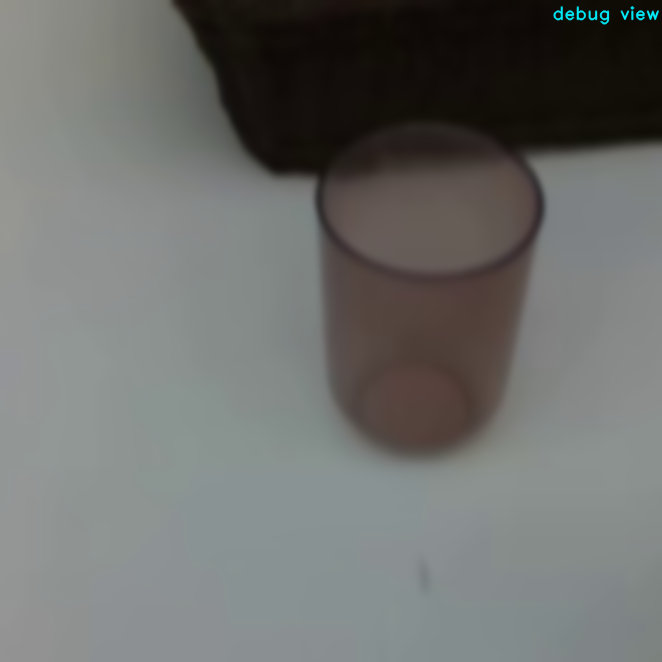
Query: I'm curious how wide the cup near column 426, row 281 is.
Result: approximately 6.2 cm
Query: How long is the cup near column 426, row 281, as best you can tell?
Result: approximately 10.6 cm
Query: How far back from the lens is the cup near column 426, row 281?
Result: approximately 35.3 cm
